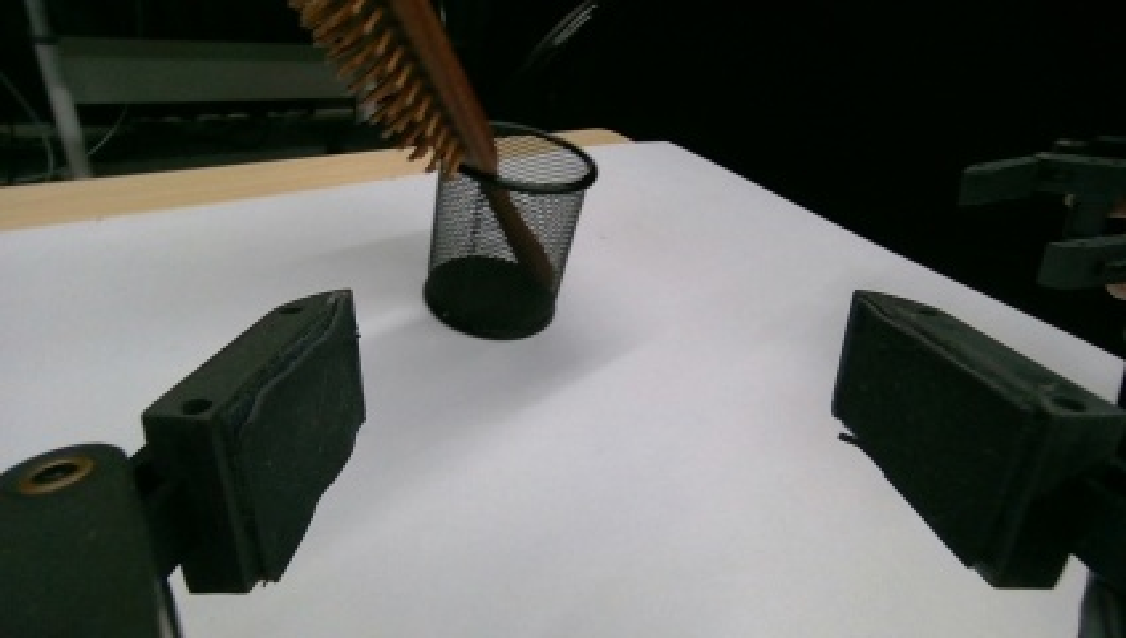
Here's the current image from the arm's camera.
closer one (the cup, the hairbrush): hairbrush
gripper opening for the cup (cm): 7.4
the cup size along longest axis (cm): 12.9
